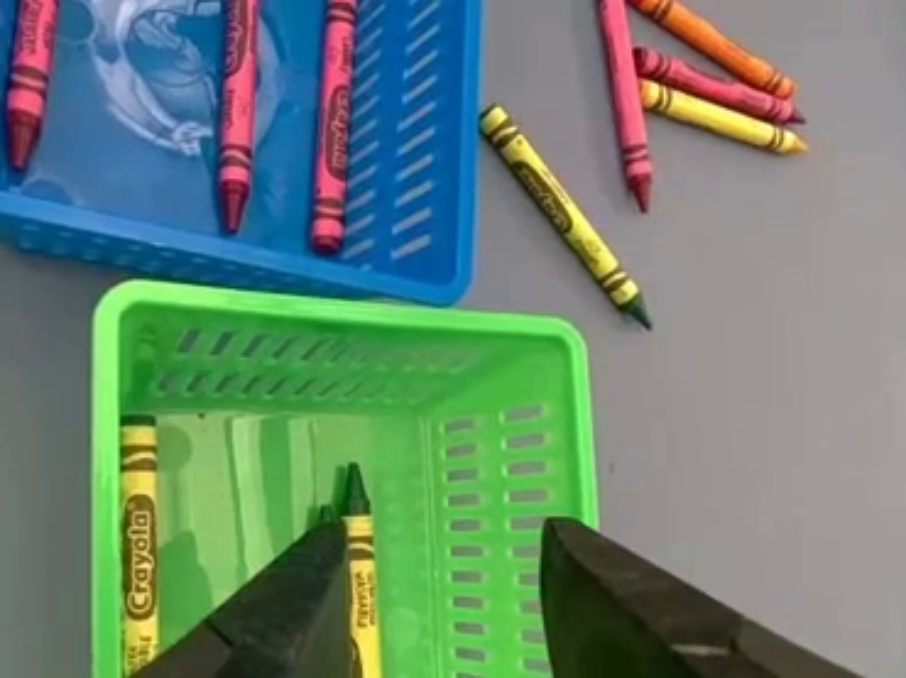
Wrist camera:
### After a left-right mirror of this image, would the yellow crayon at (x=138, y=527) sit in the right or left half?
right

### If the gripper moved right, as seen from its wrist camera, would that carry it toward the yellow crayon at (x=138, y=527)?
no

